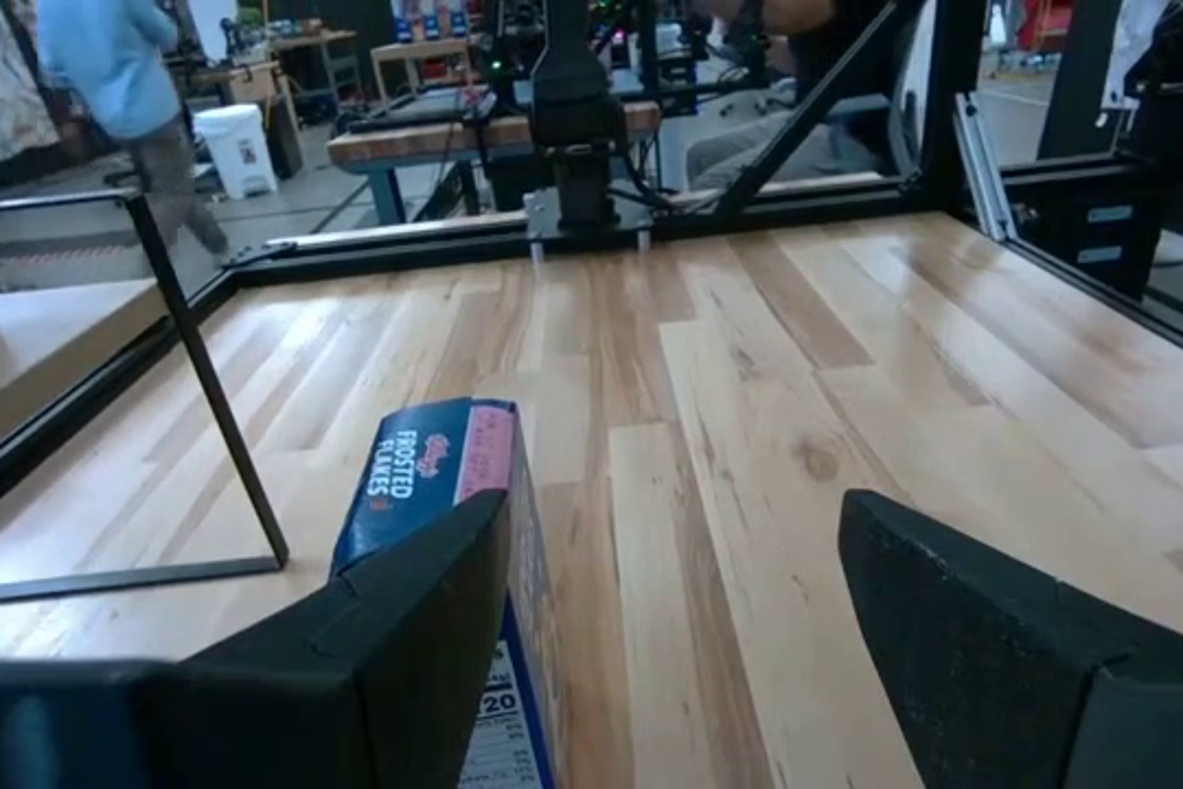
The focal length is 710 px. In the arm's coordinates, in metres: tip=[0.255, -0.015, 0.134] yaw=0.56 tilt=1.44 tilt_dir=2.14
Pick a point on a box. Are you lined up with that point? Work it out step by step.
Box: pixel (448, 456)
Where the gripper would land if lowered straight down: below the picture
Error right in the picture: about -0.056 m
Error up in the picture: about 0.063 m
Picture right, in the arm's axes = (cos(yaw), sin(yaw)) = (cos(0.56), sin(0.56)) = (0.847, 0.531)
Picture up, in the arm's axes = (-sin(yaw), cos(yaw)) = (-0.531, 0.847)
Move = error right * picture right + error up * picture up = -0.056 * (0.847, 0.531) + 0.063 * (-0.531, 0.847) = (-0.081, 0.024) m
New position = tip + move = (0.255, -0.015) + (-0.081, 0.024) = (0.174, 0.009) m
Distance to move = sqrt((-0.081)^2 + 0.024^2) = 0.084 m
Lined up (within 0.02 m)? 0.084 >= 0.02, so no
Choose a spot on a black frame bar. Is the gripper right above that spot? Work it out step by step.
Black frame bar: pixel (180, 573)
Where the gripper would land if lowered straight down: below the picture
Error right in the picture: about -0.242 m
Error up in the picture: about 0.178 m
Picture right, in the arm's axes = (cos(yaw), sin(yaw)) = (cos(0.56), sin(0.56)) = (0.847, 0.531)
Picture up, in the arm's axes = (-sin(yaw), cos(yaw)) = (-0.531, 0.847)
Move = error right * picture right + error up * picture up = -0.242 * (0.847, 0.531) + 0.178 * (-0.531, 0.847) = (-0.299, 0.022) m
New position = tip + move = (0.255, -0.015) + (-0.299, 0.022) = (-0.044, 0.007) m
Distance to move = sqrt((-0.299)^2 + 0.022^2) = 0.300 m
Lined up (within 0.02 m)? 0.300 >= 0.02, so no
